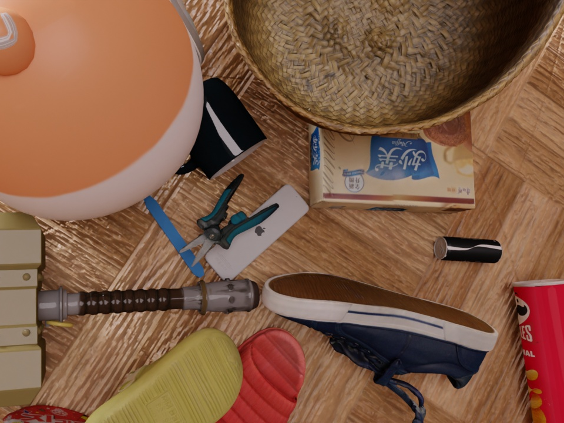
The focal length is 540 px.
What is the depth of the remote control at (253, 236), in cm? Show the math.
Opposite edges: (214, 270), (300, 195)
True size across the line of sight: about 14.3 cm
Apparent size = sqrt((300 - 214)^2 + (270 - 195)^2) = 114 px
Depth = focal length * true size / apparent size = 540 * 14.3 / 114 = 67.7 cm
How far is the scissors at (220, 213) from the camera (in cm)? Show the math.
Opposite edges: (243, 178), (179, 250)
True size across the line of sight: about 11.5 cm
Apparent size = sqrt((243 - 179)^2 + (250 - 178)^2) = 96 px
Depth = focal length * true size / apparent size = 540 * 11.5 / 96 = 64.7 cm
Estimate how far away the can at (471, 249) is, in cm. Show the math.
Opposite edges: (433, 247), (502, 252)
True size across the line of sight: about 9.1 cm
Apparent size = sqrt((502 - 433)^2 + (252 - 247)^2) = 69 px
Depth = focal length * true size / apparent size = 540 * 9.1 / 69 = 71.2 cm
